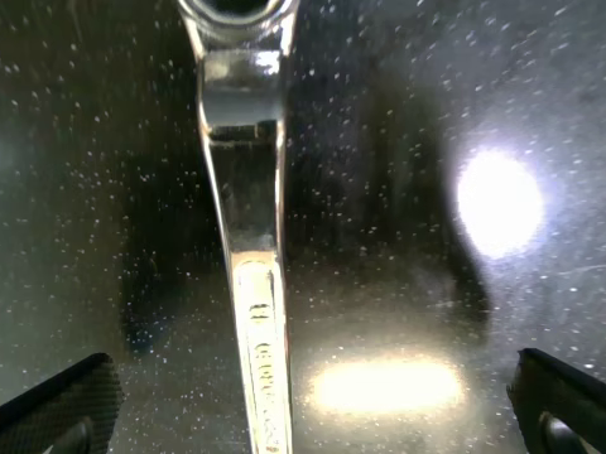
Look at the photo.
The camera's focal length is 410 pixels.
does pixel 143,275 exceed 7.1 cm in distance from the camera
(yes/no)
yes

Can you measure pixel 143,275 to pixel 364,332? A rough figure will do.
roughly 6 cm

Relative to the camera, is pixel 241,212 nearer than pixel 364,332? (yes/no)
yes

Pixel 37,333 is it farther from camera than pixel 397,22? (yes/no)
yes

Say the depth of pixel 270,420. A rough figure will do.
roughly 10 cm

